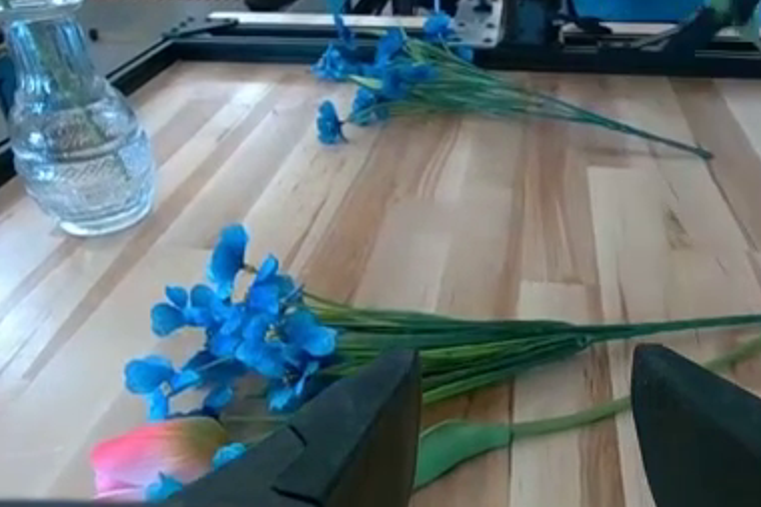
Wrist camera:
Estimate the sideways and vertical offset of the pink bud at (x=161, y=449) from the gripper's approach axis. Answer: left by 0.121 m, down by 0.084 m
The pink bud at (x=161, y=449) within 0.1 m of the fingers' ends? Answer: no
